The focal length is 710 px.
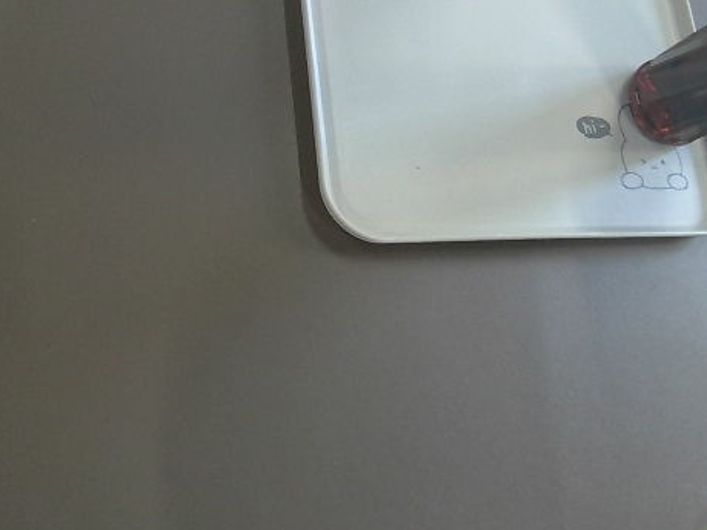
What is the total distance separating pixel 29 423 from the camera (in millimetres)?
311

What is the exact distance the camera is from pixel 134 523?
1.042ft

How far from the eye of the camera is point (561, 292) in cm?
43.5

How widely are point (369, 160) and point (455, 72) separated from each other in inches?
3.51

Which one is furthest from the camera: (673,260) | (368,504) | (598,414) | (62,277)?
(673,260)

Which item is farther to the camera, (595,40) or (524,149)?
(595,40)

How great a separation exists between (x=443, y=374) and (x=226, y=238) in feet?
0.45

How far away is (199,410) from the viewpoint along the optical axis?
0.34 m

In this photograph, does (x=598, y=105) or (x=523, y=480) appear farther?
(x=598, y=105)

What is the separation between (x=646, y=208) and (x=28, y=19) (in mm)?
386

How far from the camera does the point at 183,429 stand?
0.33m

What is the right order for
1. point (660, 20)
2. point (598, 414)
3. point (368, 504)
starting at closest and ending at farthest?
point (368, 504)
point (598, 414)
point (660, 20)

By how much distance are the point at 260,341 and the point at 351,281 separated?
6.0 cm

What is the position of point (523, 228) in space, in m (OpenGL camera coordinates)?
(0.103, 0.022, -0.432)

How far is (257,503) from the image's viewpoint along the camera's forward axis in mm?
339

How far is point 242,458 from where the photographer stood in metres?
0.34

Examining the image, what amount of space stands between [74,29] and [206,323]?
0.16 metres

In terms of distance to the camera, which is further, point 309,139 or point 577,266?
point 577,266

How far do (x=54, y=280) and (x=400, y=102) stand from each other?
0.21 m

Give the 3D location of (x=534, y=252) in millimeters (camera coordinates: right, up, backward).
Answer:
(110, 8, -434)

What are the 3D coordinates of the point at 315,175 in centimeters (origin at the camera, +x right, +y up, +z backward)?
(-2.1, 4.9, -39.0)

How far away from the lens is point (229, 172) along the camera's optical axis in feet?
1.22

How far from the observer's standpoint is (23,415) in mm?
311
